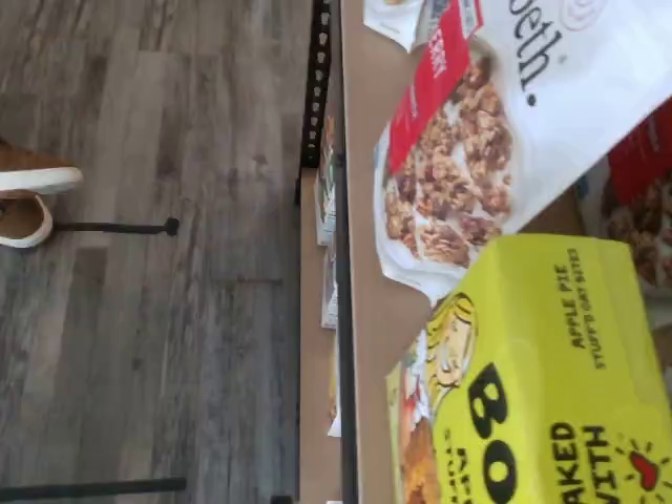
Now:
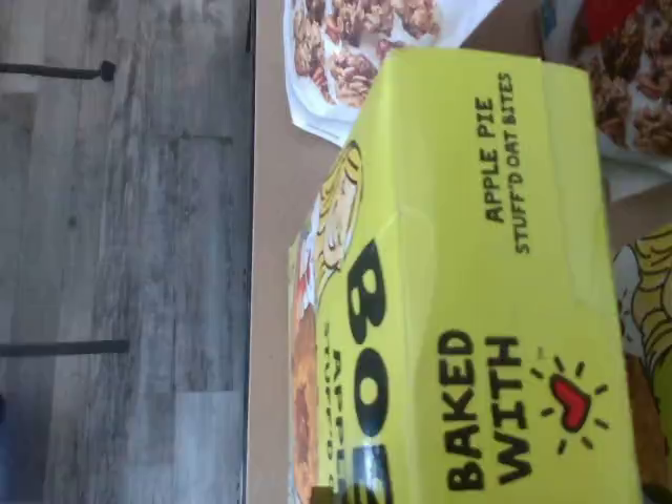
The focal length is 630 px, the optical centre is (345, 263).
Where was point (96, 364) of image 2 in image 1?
[154, 502]
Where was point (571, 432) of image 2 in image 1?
[648, 490]
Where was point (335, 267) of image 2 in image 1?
[452, 385]
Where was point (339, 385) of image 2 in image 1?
[466, 475]
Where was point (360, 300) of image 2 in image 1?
[484, 406]
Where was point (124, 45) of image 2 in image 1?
[187, 204]
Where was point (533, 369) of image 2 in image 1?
[617, 447]
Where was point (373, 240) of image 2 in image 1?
[491, 362]
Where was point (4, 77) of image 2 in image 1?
[81, 234]
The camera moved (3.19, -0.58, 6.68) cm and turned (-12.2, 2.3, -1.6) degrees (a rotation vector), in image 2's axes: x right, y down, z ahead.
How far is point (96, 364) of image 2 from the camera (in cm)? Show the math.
In image 1: (154, 502)
Lens distortion: small
Without the rotation = (154, 502) rotated by (12.2, -2.3, 1.6) degrees = (133, 355)
Shift in x = 133 − 96 = 37 px
Pixels from centre = 133 − 345 = -212 px
Depth = (focal length × move right − pixels from centre × move ahead) / shift = (630 × 3.19 − (-212) × 6.68) / 37 = (2009.7 − (-1416.16)) / 37 = 3425.86 / 37 = 92.6 cm
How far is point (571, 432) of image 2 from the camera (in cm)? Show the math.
In image 1: (648, 490)
Lens distortion: small
Without the rotation = (648, 490) rotated by (12.2, -2.3, 1.6) degrees = (599, 352)
Shift in y = 352 − 432 = -80 px
Pixels from centre = 352 − 263 = 89 px
Depth = (focal length × move down − pixels from centre × move ahead) / shift = (630 × (-0.58) − 89 × 6.68) / (-80) = (-365.4 − 594.52) / (-80) = -959.92 / (-80) = 12.0 cm
